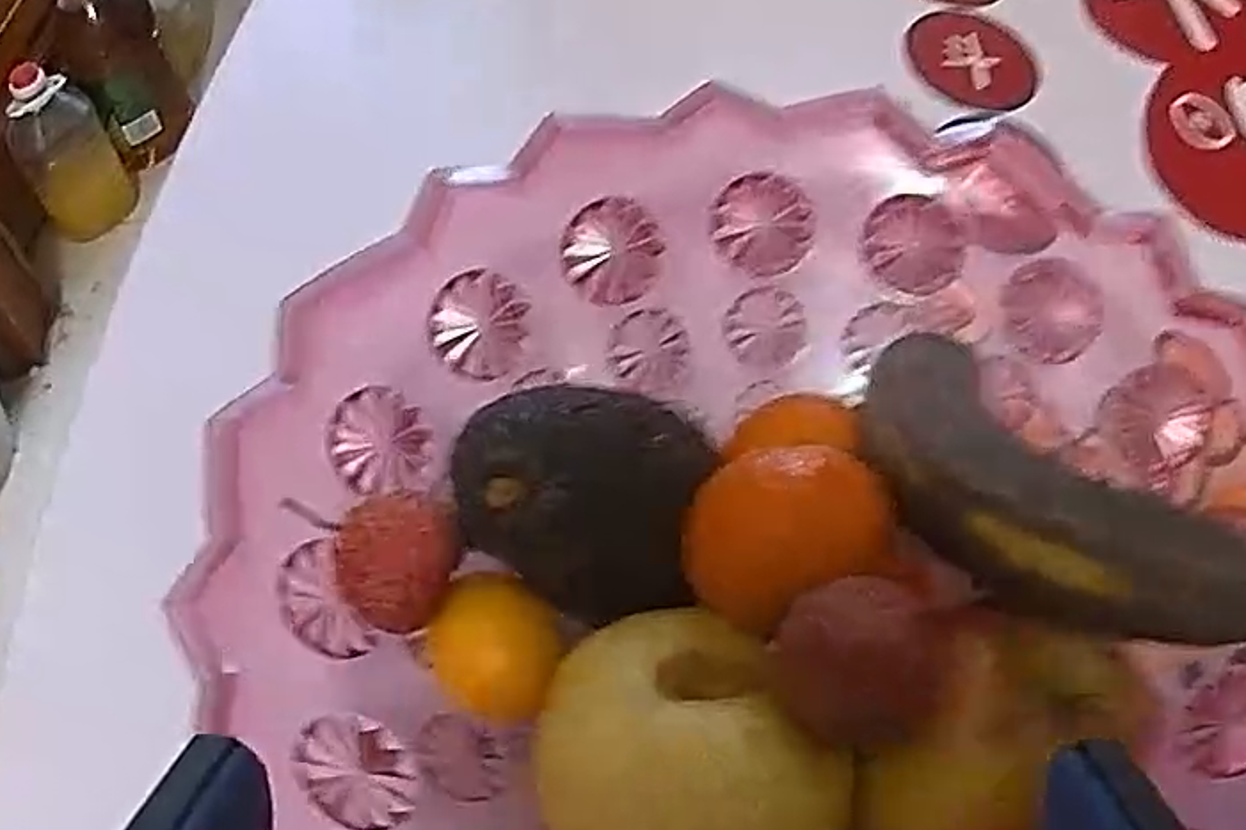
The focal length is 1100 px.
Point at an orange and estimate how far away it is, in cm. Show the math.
Location: (791, 518)
Endpoints: (689, 580), (877, 476)
Size in the image = sqrt((877 - 689)^2 + (580 - 476)^2) = 215 px
Physical size ≈ 4.5 cm
Distance from the camera = focal length * physical size / size in the image = 1100 * 4.5 / 215 = 23.0 cm
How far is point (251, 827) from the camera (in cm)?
10.8
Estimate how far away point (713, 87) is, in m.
0.292
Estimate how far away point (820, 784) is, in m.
0.206
